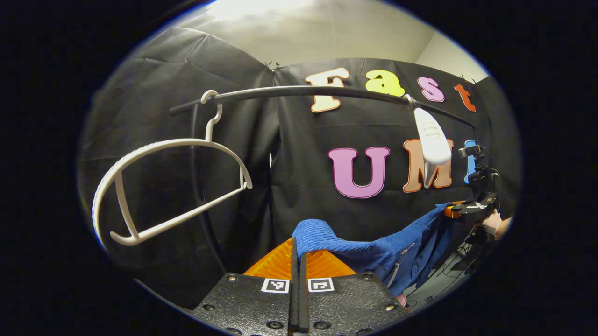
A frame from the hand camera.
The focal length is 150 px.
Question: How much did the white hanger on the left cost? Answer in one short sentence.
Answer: I can't tell its price from the photo.

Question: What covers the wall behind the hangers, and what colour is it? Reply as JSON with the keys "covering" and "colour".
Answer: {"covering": "cloth", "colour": "black"}

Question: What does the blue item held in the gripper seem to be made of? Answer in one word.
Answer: Fabric

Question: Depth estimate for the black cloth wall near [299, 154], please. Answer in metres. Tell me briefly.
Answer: About 0.794 m.

